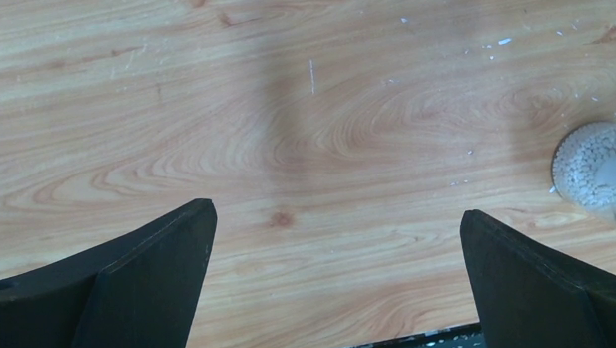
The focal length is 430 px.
| distance from camera to the spot at pixel (331, 59) (cm) | 28.5 |
| the spot at pixel (132, 97) camera distance (cm) | 29.5 |
| the spot at pixel (188, 108) depth from viewpoint (cm) | 29.6 |
| farther one between the spot at pixel (412, 18) and the spot at pixel (228, 237) | spot at pixel (228, 237) |
| the spot at pixel (425, 221) camera distance (cm) | 31.4 |
| camera range to the spot at pixel (148, 219) (cm) | 31.8 |
| Euclidean the spot at pixel (188, 108)–the spot at pixel (412, 18) (cm) | 16.2 |
| range the spot at pixel (132, 97) to the spot at pixel (228, 237) (cm) | 11.7 |
